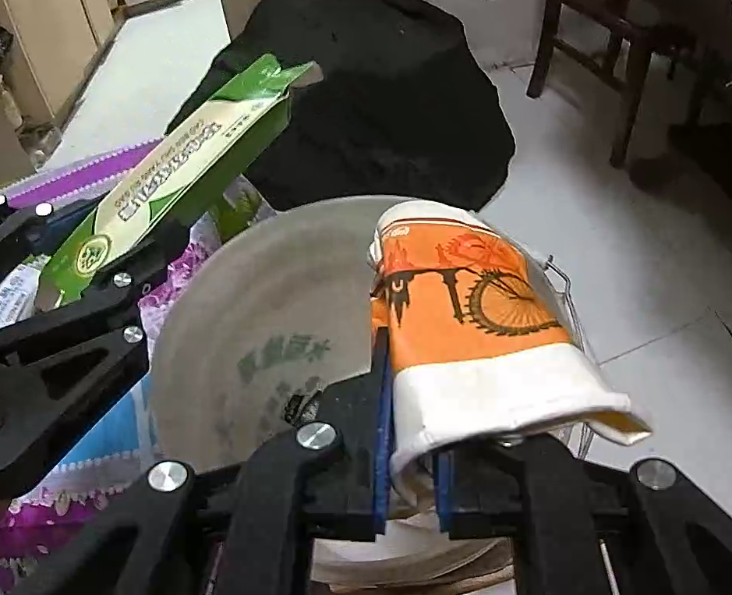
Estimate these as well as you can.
Question: So how far away from us is the spot at [431, 175] in this picture?
Answer: about 41.9 in

Question: what is distance of the spot at [495, 419] to the camera
Answer: about 3.2 in

Question: Who is nearer to the camera, the spot at [340, 5] or the spot at [657, 455]?
Answer: the spot at [657, 455]

Question: Please report the distance between the lens and the spot at [105, 283].
Answer: about 6.1 in

Question: The spot at [431, 175] to the spot at [105, 283], how far?
Answer: about 38.6 in

Question: Along the viewing direction, how far away is the spot at [324, 293]?
Answer: about 15.2 in

Question: Report the depth value at the spot at [147, 426].
Answer: about 12.1 in

Question: How far are the spot at [657, 455] and the spot at [324, 293] from each other?
Answer: about 27.0 in

